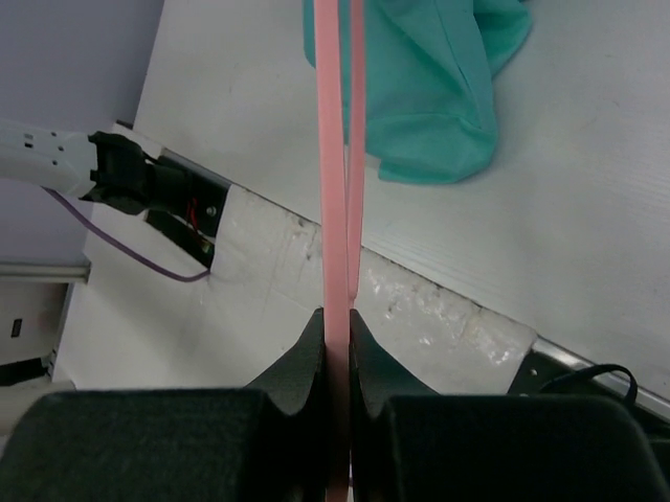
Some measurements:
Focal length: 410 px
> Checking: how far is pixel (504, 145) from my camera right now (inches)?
Approximately 14 inches.
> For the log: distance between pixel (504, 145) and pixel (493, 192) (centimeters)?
Around 4 centimeters.
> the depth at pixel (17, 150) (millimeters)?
About 398 millimeters from the camera.
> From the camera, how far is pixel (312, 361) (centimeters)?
It's 10 centimeters away.
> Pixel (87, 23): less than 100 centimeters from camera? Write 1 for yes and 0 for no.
1
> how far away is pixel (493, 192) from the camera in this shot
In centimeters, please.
It's 35 centimeters away.
